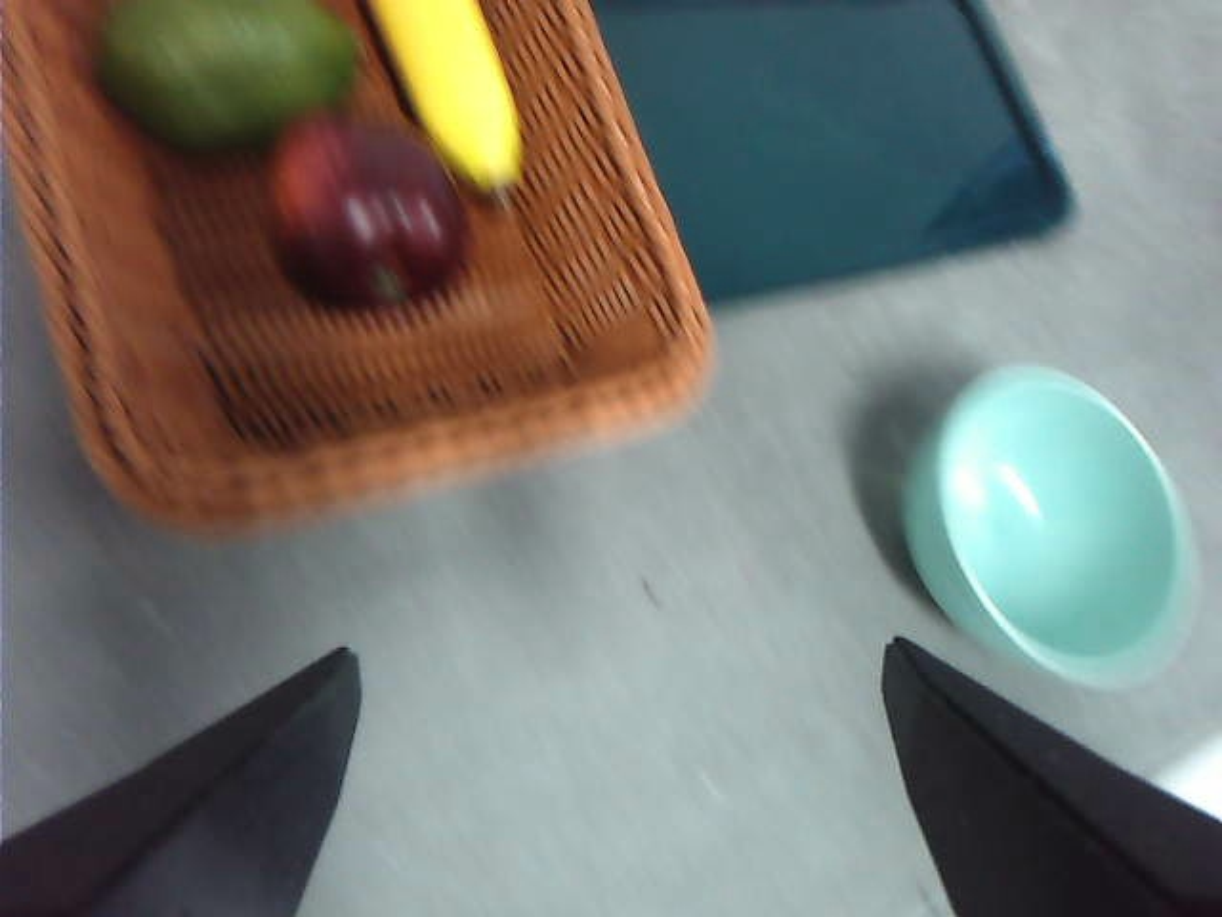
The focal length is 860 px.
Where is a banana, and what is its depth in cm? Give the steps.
Position in the image: (449, 86)
Edge pixels: (414, 106), (504, 70)
Span in the image = √((504 − 414)² + (106 − 70)²) = 97 px
Real span ≈ 3.6 cm
Distance from the camera = focal length × real span / span in the image = 860 × 3.6 / 97 = 31.9 cm
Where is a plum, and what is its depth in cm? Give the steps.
Position in the image: (367, 214)
Edge pixels: (273, 213), (464, 213)
Span in the image = 464 − 273 = 191 px
Real span ≈ 6.0 cm
Distance from the camera = focal length × real span / span in the image = 860 × 6.0 / 191 = 27.0 cm
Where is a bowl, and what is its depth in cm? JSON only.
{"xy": [1054, 526], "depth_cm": 40.8}
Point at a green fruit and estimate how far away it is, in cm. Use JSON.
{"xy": [226, 65], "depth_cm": 28.0}
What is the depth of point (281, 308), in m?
0.311
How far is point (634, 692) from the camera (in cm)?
32.6
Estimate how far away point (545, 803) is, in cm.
30.4
